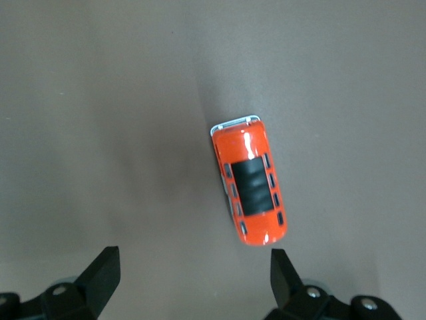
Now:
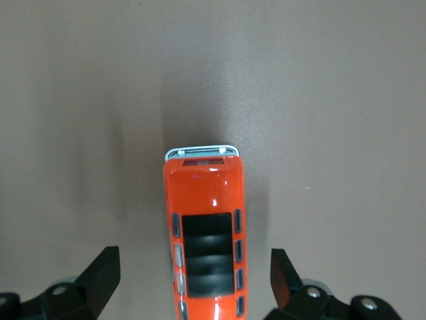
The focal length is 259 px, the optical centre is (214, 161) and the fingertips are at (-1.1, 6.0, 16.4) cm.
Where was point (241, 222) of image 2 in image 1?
[269, 161]
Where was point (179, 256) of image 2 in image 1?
[233, 191]
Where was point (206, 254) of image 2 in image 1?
[251, 186]
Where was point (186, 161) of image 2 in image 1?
[225, 129]
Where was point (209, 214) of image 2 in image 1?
[247, 159]
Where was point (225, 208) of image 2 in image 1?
[257, 153]
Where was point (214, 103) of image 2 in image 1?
[236, 88]
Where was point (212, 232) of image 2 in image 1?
[251, 171]
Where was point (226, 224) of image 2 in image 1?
[260, 164]
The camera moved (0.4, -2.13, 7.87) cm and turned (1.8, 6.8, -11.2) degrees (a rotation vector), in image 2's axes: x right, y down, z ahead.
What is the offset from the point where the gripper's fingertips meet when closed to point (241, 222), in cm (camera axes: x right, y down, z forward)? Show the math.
In image 1: (269, 161)
Lens distortion: small
Without the rotation = (269, 161) rotated by (-1.8, -6.8, 11.2) degrees = (236, 177)
Shift in y = 177 - 222 = -45 px
Pixels from centre = 177 - 161 = 16 px
Depth = (focal length × move down - pixels from centre × move ahead) / shift = (259 × (-2.13) - 16 × 7.87) / (-45) = (-551.67 - 125.92) / (-45) = -677.59 / (-45) = 15.1 cm
Right of the camera = (x - centre x) × depth / focal length = (241 - 214) × 15.1 / 259 = 1.6 cm
Down from the camera = (y - centre y) × depth / focal length = (222 - 161) × 15.1 / 259 = 3.6 cm
From the fingertips = (right, down, depth) - fingertips = (1.6, 3.6, 15.1) - (-1.1, 6.0, 16.4) = (2.7, -2.4, -1.3) cm
Between the fingers? no
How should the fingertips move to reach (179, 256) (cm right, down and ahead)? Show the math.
In image 1: (233, 191)
Lens distortion: small
Without the rotation = (233, 191) rotated by (-1.8, -6.8, 11.2) degrees = (195, 199)
Shift in y = 199 - 256 = -57 px
Pixels from centre = 199 - 161 = 38 px
Depth = (focal length × move down - pixels from centre × move ahead) / shift = (259 × (-2.13) - 38 × 7.87) / (-57) = (-551.67 - 299.06) / (-57) = -850.73 / (-57) = 14.9 cm
Right of the camera = (x - centre x) × depth / focal length = (179 - 214) × 14.9 / 259 = -2.0 cm
Down from the camera = (y - centre y) × depth / focal length = (256 - 161) × 14.9 / 259 = 5.5 cm
From the fingertips = (right, down, depth) - fingertips = (-2.0, 5.5, 14.9) - (-1.1, 6.0, 16.4) = (-0.9, -0.5, -1.5) cm
Between the fingers? yes
